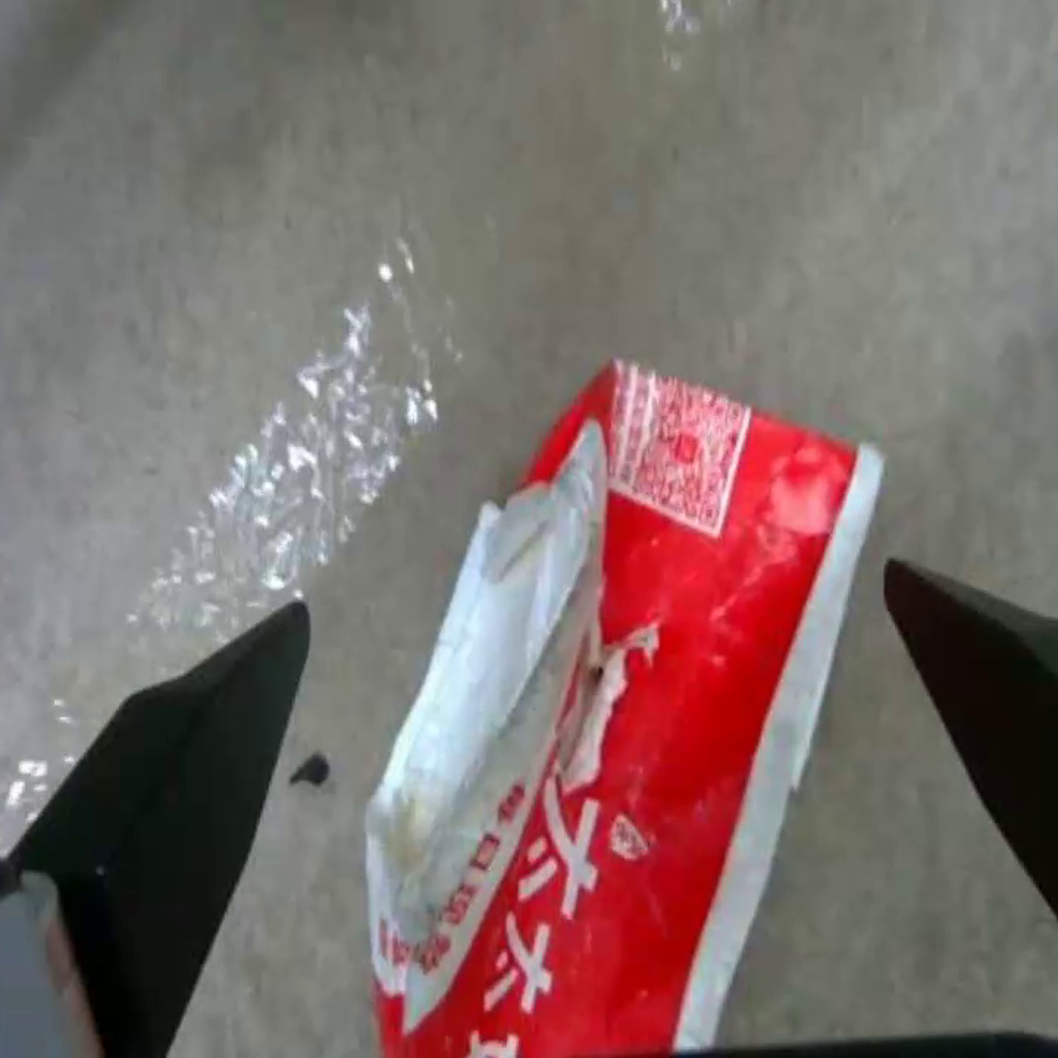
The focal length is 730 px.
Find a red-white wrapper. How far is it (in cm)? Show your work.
Location: (573, 920)
Endpoints: (427, 682), (784, 804)
Span in pixels = sqrt((784 - 427)^2 + (804 - 682)^2) = 377 px
Actual span: about 9.6 cm
Depth = focal length * actual span / span in pixels = 730 * 9.6 / 377 = 18.6 cm
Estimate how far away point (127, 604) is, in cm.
23.4
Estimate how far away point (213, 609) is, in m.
0.226
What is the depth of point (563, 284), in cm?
21.7
